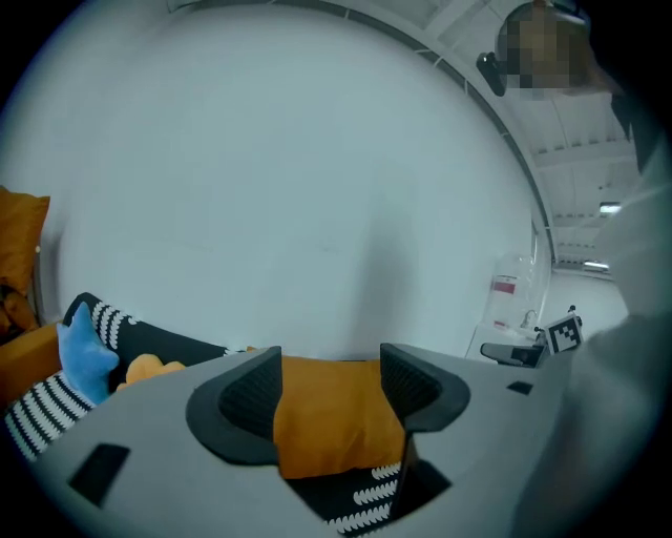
Operator: Along the viewing direction, how far away is the spot at pixel 219,168?
Robot: Close to 37.1 cm.
Operator: Distance from the spot at pixel 297,290 to the spot at pixel 349,185?
Robot: About 37.4 cm, straight-line.
Operator: What's the depth of the spot at pixel 349,185 in this frame?
Robot: Roughly 48.1 cm from the viewpoint.
Operator: Camera-to-spot at pixel 297,290 range?
Robot: Estimated at 46.8 cm.
Operator: Give the depth of the spot at pixel 322,357 relative to the camera.
Robot: 50.6 cm, roughly.
Operator: depth of the spot at pixel 284,339
Robot: The depth is 46.7 cm.
Operator: Which is the closer of the two, the spot at pixel 447,266 or the spot at pixel 309,233?
Robot: The spot at pixel 309,233.
